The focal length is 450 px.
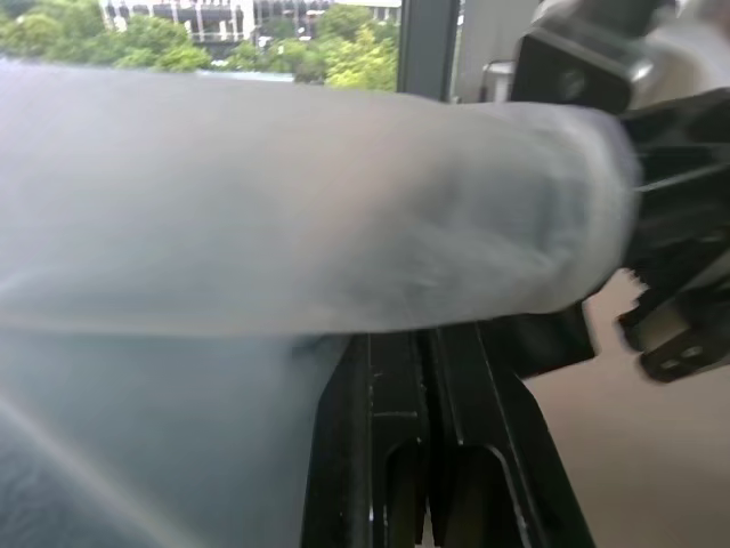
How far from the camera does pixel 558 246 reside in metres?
0.072

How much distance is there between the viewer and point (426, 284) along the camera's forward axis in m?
0.067

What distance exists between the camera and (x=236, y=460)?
0.242 ft

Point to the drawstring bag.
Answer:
(284, 218)

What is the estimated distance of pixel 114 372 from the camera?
7.4 centimetres

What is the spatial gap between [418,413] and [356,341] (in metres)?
0.015

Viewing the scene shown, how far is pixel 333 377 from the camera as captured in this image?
67 millimetres

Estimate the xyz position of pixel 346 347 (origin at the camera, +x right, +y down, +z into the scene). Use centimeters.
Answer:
(-0.3, 1.2, 7.5)

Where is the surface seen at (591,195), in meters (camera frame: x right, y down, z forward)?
(0.037, -0.013, 0.073)

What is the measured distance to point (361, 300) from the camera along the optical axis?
68 mm

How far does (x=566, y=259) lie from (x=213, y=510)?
0.228ft

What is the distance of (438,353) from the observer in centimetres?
6.5

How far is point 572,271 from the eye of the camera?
2.92 inches

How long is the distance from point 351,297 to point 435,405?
2.0cm

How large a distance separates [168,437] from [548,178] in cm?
7.3
